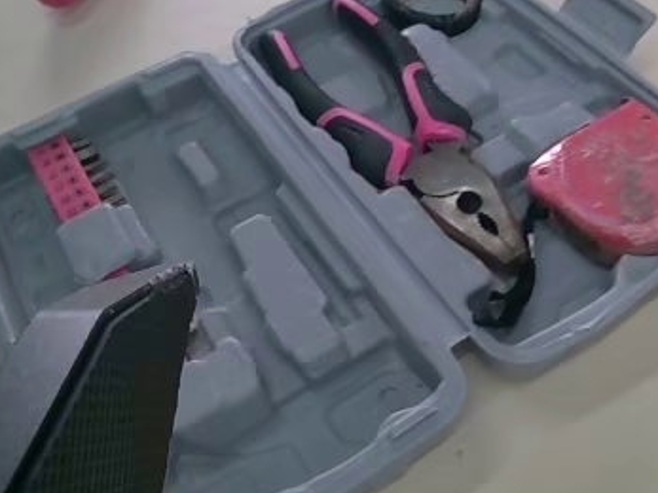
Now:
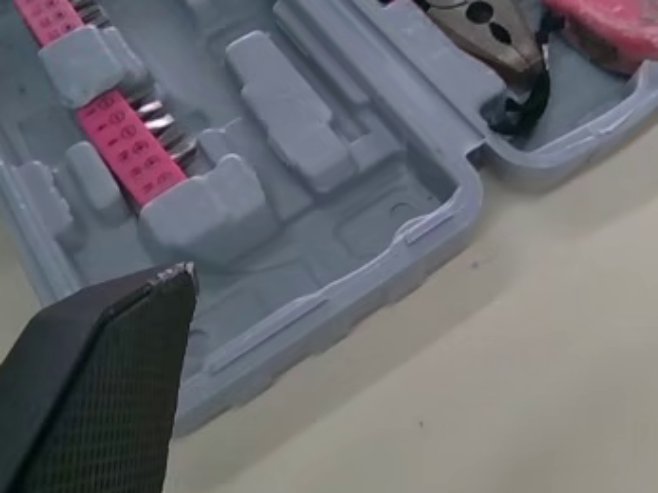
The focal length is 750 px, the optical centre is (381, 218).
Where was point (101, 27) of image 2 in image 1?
[116, 205]
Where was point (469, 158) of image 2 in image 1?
[453, 351]
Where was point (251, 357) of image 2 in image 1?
out of view
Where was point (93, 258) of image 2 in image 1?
hidden
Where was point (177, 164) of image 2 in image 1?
hidden
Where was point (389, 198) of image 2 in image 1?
[379, 381]
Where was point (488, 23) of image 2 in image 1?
[476, 213]
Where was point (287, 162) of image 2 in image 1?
[282, 347]
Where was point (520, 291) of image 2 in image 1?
[502, 482]
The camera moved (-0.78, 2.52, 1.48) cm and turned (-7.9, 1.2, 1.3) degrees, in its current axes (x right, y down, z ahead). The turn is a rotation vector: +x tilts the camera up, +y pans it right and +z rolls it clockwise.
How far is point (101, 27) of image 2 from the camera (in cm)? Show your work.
Match in image 1: (116, 205)
Lens distortion: small
With the camera's turn undone = (116, 205) rotated by (7.9, -1.2, -1.3) degrees = (94, 107)
Parallax in y = 107 − 27 = 80 px
Pixels from centre = 107 − 218 = -111 px
Depth = (focal length × move down − pixels from centre × move ahead) / parallax = (750 × 2.52 − (-111) × 1.48) / 80 = (1890 − (-164.28)) / 80 = 2054.28 / 80 = 25.7 cm
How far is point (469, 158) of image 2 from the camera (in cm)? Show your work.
Match in image 1: (453, 351)
Lens distortion: small
With the camera's turn undone = (453, 351) rotated by (7.9, -1.2, -1.3) degrees = (438, 245)
Parallax in y = 245 − 158 = 87 px
Pixels from centre = 245 − 218 = 27 px
Depth = (focal length × move down − pixels from centre × move ahead) / parallax = (750 × 2.52 − 27 × 1.48) / 87 = (1890 − 39.96) / 87 = 1850.04 / 87 = 21.3 cm
